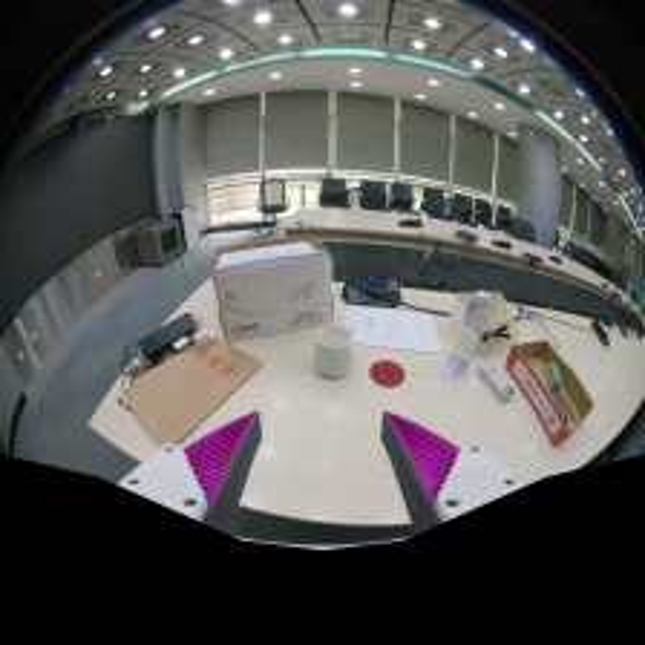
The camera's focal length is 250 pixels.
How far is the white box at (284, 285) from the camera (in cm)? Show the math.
True size ≈ 29.7 cm
Edges: (218, 296), (329, 278)
Apparent size = √((329 - 218)² + (296 - 278)²) = 112 px
Distance = focal length × true size / apparent size = 250 × 29.7 / 112 = 66.3 cm
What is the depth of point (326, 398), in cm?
54.3
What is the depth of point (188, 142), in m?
3.183
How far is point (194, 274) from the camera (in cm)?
301.9
